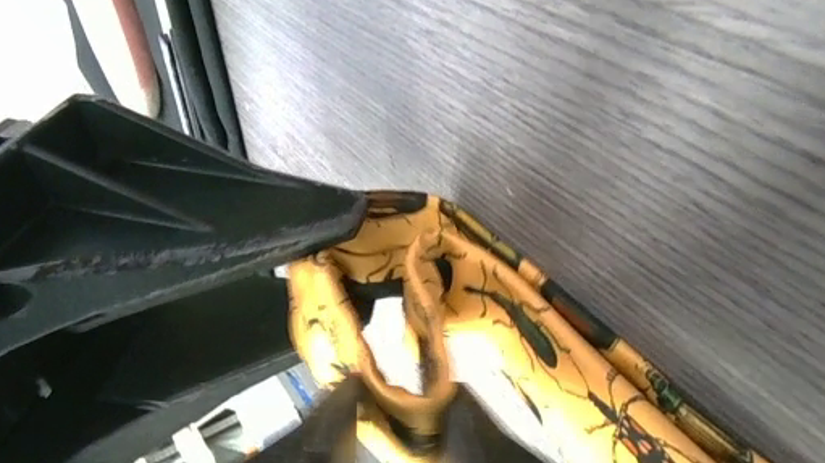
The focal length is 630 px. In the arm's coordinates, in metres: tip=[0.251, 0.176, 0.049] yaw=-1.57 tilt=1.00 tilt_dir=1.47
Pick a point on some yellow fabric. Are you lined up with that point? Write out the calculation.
Yellow fabric: pixel (420, 249)
Spot straight below the gripper: (527, 329)
Offset right in the picture ≈ -0.020 m
Offset up in the picture ≈ 0.021 m
Picture right, in the arm's axes = (cos(yaw), sin(yaw)) = (cos(-1.57), sin(-1.57)) = (0.001, -1.000)
Picture up, in the arm's axes = (-sin(yaw), cos(yaw)) = (1.000, 0.001)
Move = offset right · picture right + offset up · picture up = -0.020 · (0.001, -1.000) + 0.021 · (1.000, 0.001) = (0.021, 0.020) m
Target = tip + move = (0.251, 0.176) + (0.021, 0.020) = (0.272, 0.196) m
Length of the move = √(0.021² + 0.020²) = 0.029 m
Lined up (within 0.02 m)? 0.029 ≥ 0.02, so no
